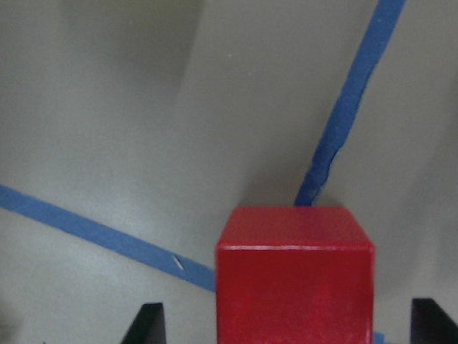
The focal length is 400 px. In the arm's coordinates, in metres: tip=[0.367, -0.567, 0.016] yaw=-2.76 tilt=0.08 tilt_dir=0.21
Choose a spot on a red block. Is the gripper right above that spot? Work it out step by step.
Red block: at (294, 293)
Going straight down, the gripper lands at: (285, 312)
Error right in the picture ~ 0.003 m
Error up in the picture ~ 0.023 m
Picture right, in the arm's axes = (cos(yaw), sin(yaw)) = (cos(-2.76), sin(-2.76)) = (-0.928, -0.372)
Picture up, in the arm's axes = (-sin(yaw), cos(yaw)) = (0.372, -0.928)
Move = error right * picture right + error up * picture up = 0.003 * (-0.928, -0.372) + 0.023 * (0.372, -0.928) = (0.006, -0.022) m
New position = tip + move = (0.367, -0.567) + (0.006, -0.022) = (0.373, -0.589) m
Length of the move = sqrt(0.006**2 + (-0.022)**2) = 0.023 m
Lined up (within 0.02 m)? 0.023 >= 0.02, so no
